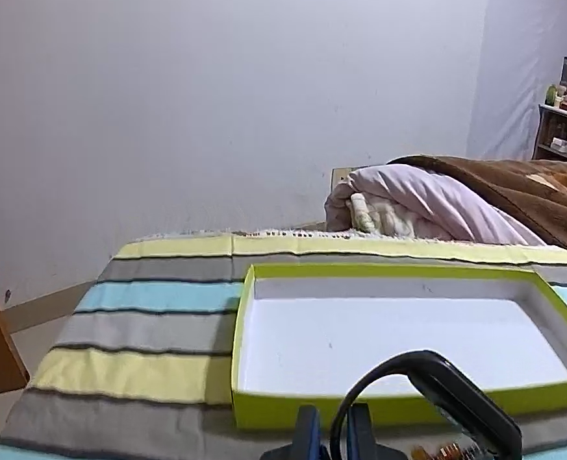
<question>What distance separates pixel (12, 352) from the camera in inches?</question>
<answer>32.3 inches</answer>
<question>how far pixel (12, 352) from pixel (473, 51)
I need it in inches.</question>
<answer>82.2 inches</answer>
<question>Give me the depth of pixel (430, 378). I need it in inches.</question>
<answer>4.2 inches</answer>
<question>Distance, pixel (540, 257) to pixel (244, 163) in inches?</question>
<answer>41.2 inches</answer>
